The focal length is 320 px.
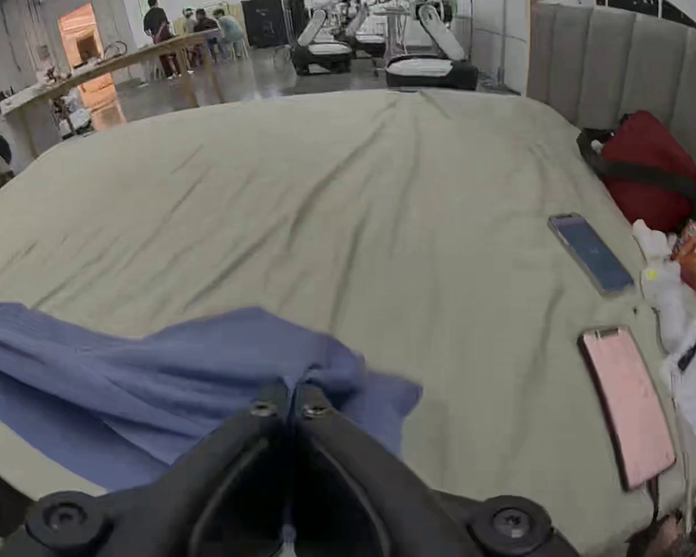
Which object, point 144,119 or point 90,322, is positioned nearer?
point 90,322

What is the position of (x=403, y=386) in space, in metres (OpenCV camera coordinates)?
(0.047, 0.087, 0.252)

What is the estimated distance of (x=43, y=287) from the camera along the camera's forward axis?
32.8 cm

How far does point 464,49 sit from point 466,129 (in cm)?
369.2

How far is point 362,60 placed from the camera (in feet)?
12.63

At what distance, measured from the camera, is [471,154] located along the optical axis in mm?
550

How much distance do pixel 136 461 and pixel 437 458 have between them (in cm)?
21.8

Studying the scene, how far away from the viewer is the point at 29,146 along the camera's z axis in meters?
1.54

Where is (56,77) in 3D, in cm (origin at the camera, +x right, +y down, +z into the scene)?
(-337.6, -238.1, 216.5)

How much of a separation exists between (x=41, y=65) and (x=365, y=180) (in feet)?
27.77

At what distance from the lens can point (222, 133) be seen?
70.2cm

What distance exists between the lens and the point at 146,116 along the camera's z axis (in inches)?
117.53

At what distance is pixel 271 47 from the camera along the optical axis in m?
6.07

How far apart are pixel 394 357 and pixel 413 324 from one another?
4.1cm

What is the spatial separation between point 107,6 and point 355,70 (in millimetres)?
5643

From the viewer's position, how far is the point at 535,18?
694 millimetres

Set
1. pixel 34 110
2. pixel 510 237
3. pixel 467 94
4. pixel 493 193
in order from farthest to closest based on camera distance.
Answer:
pixel 34 110, pixel 467 94, pixel 493 193, pixel 510 237

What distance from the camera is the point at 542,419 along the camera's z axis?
0.739ft

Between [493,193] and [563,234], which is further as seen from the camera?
[493,193]

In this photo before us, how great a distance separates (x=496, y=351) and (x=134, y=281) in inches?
16.09

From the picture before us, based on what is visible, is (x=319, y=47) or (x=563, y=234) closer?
(x=563, y=234)

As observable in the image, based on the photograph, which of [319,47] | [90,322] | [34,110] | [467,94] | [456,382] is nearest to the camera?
[456,382]

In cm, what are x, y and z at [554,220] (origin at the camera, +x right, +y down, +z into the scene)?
(30.2, -7.6, 40.3)
